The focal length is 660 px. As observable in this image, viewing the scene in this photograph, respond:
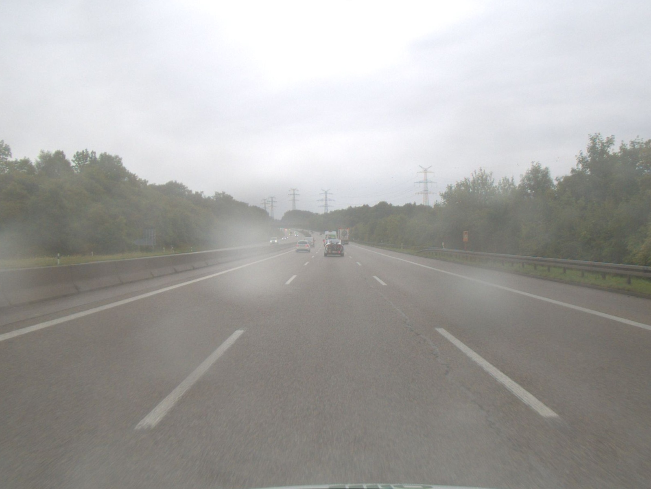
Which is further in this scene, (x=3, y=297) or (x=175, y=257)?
(x=175, y=257)

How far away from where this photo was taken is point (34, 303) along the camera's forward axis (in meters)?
16.0

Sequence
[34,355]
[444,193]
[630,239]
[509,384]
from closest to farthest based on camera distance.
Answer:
[509,384], [34,355], [630,239], [444,193]

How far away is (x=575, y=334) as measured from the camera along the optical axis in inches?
435

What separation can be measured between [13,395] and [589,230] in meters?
32.6

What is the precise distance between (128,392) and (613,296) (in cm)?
1549

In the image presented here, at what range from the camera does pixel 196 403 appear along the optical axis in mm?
6291

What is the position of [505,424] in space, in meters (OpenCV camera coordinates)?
(1.56, 1.48, 5.65)

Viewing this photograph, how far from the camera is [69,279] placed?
741 inches

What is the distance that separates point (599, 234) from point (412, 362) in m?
26.6

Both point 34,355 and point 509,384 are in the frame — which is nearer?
point 509,384

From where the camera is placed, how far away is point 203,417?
5816 millimetres

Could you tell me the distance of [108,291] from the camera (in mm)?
20366

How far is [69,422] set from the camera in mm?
5708

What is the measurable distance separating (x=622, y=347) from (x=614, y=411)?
416cm

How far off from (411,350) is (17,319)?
809cm

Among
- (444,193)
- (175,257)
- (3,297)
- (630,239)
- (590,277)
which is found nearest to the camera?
(3,297)

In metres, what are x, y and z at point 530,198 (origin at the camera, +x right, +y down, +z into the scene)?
(15.29, -3.29, 48.52)

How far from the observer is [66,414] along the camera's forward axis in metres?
5.94

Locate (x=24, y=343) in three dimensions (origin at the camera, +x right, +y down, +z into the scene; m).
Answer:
(-4.41, 1.38, 9.78)

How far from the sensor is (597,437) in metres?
5.17

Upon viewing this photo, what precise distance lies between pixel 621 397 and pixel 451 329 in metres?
5.35

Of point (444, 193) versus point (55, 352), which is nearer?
point (55, 352)
